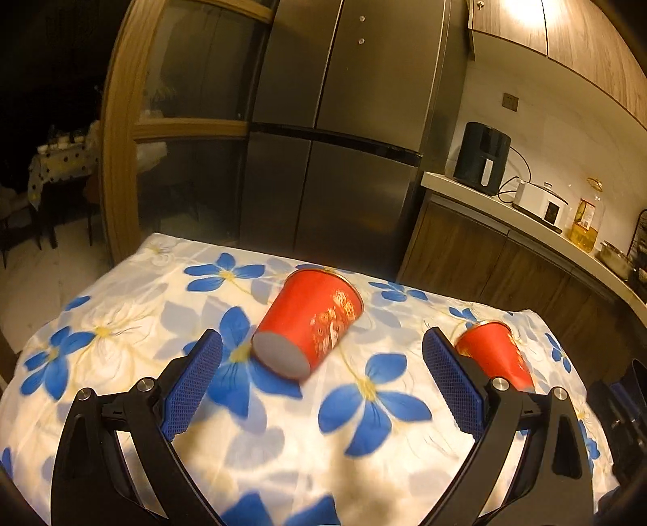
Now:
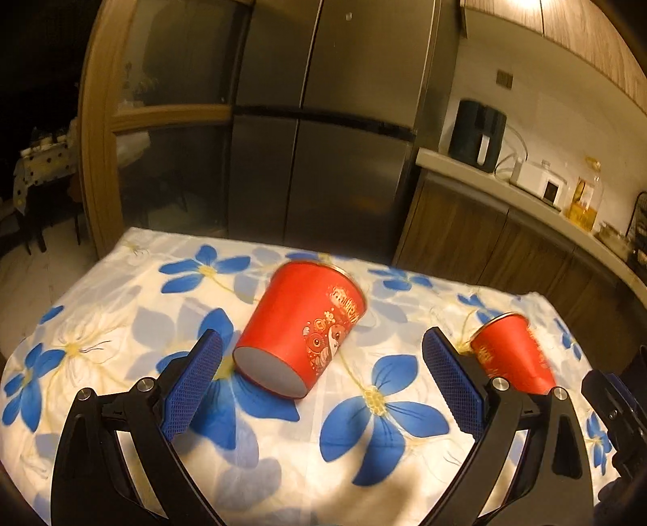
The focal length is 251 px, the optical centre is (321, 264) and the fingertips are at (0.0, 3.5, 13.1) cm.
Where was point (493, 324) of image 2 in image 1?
[475, 330]
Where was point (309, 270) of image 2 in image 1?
[316, 277]
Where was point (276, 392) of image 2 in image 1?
[284, 374]
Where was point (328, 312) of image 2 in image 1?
[331, 309]
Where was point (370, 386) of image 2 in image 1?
[363, 376]
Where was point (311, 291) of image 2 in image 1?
[317, 292]
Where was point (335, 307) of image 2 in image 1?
[337, 306]
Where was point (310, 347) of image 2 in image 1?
[315, 335]
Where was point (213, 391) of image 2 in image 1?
[231, 372]
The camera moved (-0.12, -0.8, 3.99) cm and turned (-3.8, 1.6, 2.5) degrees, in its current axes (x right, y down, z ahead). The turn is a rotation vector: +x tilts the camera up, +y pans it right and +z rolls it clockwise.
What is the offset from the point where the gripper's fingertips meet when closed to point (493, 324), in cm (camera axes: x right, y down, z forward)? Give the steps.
Same point in image 1: (475, 330)
Lens distortion: too large to triangulate
Depth ≈ 17.2 cm
Right of the camera ≈ 14.7 cm
Down from the camera ≈ 5.1 cm
Offset = (right, down, depth) − fingertips = (14.7, 5.1, 17.2) − (0.0, 3.5, 13.1) = (14.7, 1.6, 4.1) cm
If I closed now, would that point be between the fingertips? no
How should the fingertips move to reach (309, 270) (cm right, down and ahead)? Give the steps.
Same point in image 1: (316, 277)
Lens distortion: small
Without the rotation = (316, 277) rotated by (3.8, -1.6, -2.5) degrees = (309, 261)
Shift in y = 261 − 270 = -9 px, too small to triangulate
Depth ≈ 17.7 cm
Right of the camera = (x − centre x) × depth ÷ focal length = (309 − 321) × 17.7 ÷ 251 = -0.8 cm
Down from the camera = (y − centre y) × depth ÷ focal length = (270 − 264) × 17.7 ÷ 251 = 0.4 cm
Offset = (right, down, depth) − fingertips = (-0.8, 0.4, 17.7) − (0.0, 3.5, 13.1) = (-0.8, -3.1, 4.6) cm
If I closed now, would that point be between the fingertips? no
